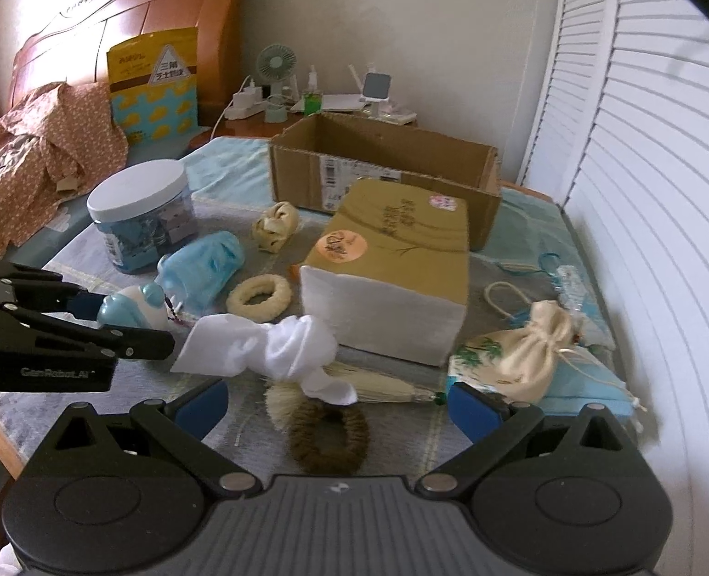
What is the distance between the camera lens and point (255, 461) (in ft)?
0.519

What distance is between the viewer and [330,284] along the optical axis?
0.627 ft

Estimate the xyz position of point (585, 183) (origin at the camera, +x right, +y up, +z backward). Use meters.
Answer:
(0.326, 0.151, -0.384)

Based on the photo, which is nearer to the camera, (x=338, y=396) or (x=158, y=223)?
(x=338, y=396)

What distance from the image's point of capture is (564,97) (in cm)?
56.4

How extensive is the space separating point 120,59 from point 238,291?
82.5 cm

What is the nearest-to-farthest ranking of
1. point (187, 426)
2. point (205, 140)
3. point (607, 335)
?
point (187, 426)
point (607, 335)
point (205, 140)

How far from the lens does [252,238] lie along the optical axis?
0.306 m

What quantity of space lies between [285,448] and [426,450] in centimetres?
7.7

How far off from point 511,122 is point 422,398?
3.111 feet

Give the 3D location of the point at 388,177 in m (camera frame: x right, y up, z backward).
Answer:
(0.030, 0.097, -0.290)

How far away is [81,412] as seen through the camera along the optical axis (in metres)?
0.063

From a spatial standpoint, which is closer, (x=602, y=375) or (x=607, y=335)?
(x=602, y=375)

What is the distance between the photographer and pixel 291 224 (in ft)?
0.941

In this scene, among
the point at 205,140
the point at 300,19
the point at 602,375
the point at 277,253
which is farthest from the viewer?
the point at 300,19

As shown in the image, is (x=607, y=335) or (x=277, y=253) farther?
(x=277, y=253)

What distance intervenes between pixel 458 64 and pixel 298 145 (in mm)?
711

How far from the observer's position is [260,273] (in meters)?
0.272

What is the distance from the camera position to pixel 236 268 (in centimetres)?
25.5

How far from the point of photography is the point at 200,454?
6.0 centimetres

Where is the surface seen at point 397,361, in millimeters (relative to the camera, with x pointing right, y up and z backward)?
(28, -47, -216)

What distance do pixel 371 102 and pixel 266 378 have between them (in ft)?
2.561

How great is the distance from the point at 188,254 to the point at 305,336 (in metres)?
0.116
